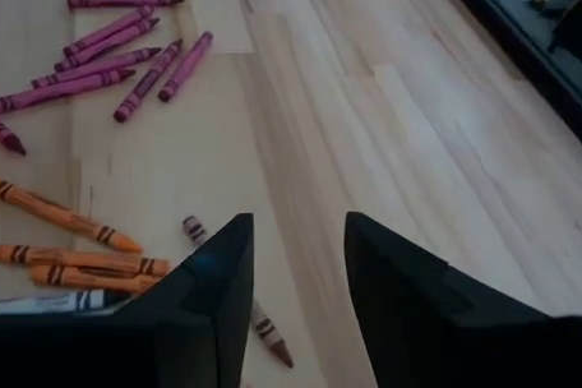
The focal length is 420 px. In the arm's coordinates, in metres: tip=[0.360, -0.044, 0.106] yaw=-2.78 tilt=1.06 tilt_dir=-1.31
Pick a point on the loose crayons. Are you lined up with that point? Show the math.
Loose crayons: at (96, 51)
Spot straight below the gripper: (239, 352)
Error right in the picture ≈ -0.111 m
Error up in the picture ≈ 0.190 m
Picture right, in the arm's axes = (cos(yaw), sin(yaw)) = (cos(-2.78), sin(-2.78)) = (-0.935, -0.354)
Picture up, in the arm's axes = (-sin(yaw), cos(yaw)) = (0.354, -0.935)
Move = error right × picture right + error up × picture up = -0.111 × (-0.935, -0.354) + 0.190 × (0.354, -0.935) = (0.171, -0.138) m
Goal = tip + move = (0.360, -0.044) + (0.171, -0.138) = (0.531, -0.182) m
Length of the move = √(0.171² + (-0.138)²) = 0.220 m
Lined up (within 0.02 m)? 0.220 ≥ 0.02, so no
